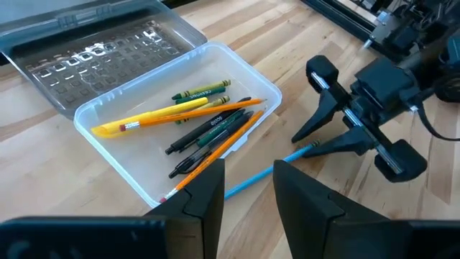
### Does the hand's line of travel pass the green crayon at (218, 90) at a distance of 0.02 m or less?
No

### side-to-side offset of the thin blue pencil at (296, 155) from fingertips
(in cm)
7.6 cm to the right

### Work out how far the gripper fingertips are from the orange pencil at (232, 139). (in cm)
17.9 cm

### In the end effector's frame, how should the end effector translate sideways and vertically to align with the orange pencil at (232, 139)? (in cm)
0.9 cm to the left, then 5.2 cm down

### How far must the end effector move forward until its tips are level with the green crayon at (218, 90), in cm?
23.7 cm

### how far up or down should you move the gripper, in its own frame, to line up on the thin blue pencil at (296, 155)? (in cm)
8.0 cm down

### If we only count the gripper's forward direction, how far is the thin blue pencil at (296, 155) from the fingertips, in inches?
7.3 in

